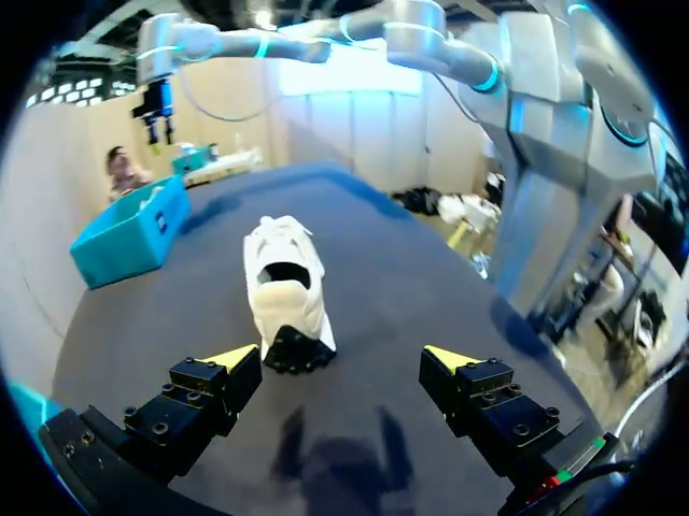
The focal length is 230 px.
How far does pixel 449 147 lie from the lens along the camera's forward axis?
217.3 centimetres

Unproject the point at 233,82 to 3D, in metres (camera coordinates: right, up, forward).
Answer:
(-1.068, 1.773, 1.500)

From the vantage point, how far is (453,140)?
2.118m

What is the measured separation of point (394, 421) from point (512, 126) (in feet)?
2.108

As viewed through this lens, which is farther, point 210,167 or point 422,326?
point 210,167

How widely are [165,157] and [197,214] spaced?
2216mm

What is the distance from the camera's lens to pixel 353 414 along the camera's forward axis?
0.680 feet

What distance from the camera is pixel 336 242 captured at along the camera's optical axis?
1.547ft

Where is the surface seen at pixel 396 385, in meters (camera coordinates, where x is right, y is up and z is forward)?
(0.063, -0.143, 0.233)

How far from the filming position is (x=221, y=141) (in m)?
1.875

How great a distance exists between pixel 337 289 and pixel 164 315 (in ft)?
1.034

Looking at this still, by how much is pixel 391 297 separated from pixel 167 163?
2851 millimetres

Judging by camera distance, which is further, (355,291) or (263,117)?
(263,117)

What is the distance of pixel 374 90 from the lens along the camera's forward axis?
127.7cm

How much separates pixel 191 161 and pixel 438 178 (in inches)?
101.55

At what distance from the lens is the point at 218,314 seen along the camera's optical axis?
31.6 cm

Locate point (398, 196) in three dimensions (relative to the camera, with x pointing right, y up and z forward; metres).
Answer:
(0.652, 0.775, 2.496)

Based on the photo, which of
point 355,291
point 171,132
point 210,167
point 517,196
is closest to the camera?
point 355,291

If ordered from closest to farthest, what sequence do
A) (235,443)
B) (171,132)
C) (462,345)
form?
(235,443) → (462,345) → (171,132)

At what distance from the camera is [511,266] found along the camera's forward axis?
563mm

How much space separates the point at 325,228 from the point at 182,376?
1.554 feet

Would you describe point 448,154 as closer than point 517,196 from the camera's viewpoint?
No

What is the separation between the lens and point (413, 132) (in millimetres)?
2056
